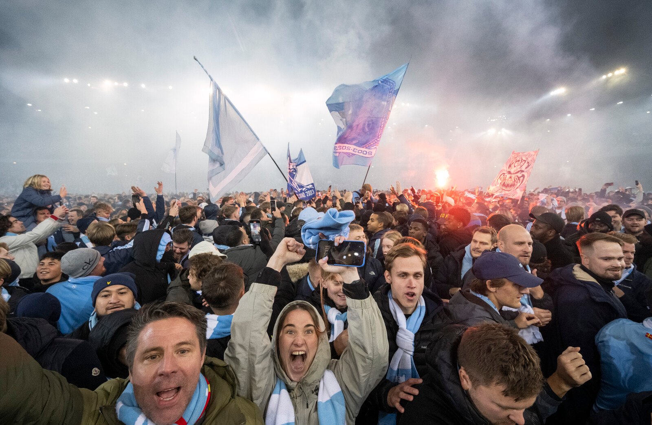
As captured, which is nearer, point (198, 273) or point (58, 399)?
point (58, 399)

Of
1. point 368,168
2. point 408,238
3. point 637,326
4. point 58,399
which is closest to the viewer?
point 58,399

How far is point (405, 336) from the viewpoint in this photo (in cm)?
235

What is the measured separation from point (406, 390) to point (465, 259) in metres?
3.02

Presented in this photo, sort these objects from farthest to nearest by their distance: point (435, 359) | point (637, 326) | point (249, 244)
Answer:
1. point (249, 244)
2. point (637, 326)
3. point (435, 359)

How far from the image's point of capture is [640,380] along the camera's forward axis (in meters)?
2.16

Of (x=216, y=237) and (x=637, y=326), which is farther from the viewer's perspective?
(x=216, y=237)

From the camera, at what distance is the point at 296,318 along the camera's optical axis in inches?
83.1

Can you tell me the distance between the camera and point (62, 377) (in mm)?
1312

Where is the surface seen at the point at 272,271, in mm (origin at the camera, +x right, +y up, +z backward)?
(-427, -469, -1969)

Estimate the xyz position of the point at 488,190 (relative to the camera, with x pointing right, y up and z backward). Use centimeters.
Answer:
(788, 107, -1205)

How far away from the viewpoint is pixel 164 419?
1.42 metres

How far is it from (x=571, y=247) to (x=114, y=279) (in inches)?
298

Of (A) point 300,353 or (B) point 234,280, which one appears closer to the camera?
(A) point 300,353

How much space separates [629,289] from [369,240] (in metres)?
4.08

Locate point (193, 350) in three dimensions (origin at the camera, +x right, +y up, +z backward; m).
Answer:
(-0.86, -0.90, -1.62)

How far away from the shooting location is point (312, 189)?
1036 centimetres

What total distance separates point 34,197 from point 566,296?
1011cm

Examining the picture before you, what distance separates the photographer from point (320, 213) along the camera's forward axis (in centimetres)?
355

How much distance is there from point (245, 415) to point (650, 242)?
708 centimetres

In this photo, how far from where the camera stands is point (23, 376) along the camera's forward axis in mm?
1096

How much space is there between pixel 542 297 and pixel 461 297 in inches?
53.8

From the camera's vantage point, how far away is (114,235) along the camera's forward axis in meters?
4.86
